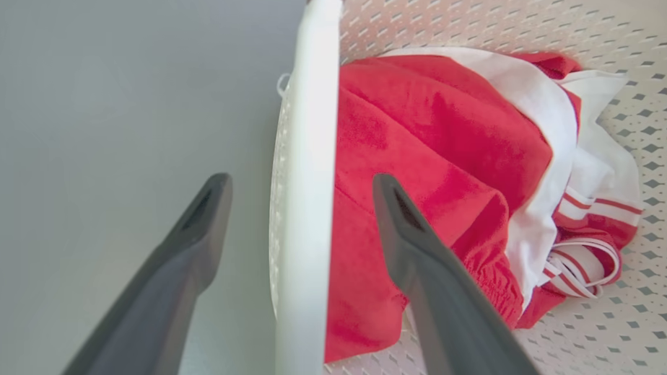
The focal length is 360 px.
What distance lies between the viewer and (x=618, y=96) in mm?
238

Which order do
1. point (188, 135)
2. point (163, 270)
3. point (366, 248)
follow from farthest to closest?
1. point (188, 135)
2. point (366, 248)
3. point (163, 270)

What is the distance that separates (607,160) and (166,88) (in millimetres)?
282

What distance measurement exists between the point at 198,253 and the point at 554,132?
17.9 centimetres

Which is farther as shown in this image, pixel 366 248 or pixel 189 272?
pixel 366 248

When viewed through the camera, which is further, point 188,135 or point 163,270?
point 188,135

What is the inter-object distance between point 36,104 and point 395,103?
20.1 cm

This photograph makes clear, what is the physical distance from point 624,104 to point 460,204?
159mm

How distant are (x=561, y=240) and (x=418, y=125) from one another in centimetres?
14.7

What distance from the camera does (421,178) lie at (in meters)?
0.166

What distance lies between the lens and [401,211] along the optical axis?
91mm

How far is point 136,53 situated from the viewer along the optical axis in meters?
0.199

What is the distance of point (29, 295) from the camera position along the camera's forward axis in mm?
180

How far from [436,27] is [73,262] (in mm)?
236

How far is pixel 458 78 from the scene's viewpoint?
17.6cm

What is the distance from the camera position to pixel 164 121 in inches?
8.10

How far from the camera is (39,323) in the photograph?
18.2 centimetres

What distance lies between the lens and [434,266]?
3.04 inches

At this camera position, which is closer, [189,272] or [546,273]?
[189,272]

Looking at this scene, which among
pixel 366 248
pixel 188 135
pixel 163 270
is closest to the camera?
pixel 163 270

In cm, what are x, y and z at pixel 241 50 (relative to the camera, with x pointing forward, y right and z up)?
(22.0, -6.0, 9.0)

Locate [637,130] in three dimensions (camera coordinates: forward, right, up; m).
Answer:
(0.240, 0.193, 0.036)

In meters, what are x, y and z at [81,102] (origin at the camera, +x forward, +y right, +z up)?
(0.190, -0.150, 0.050)
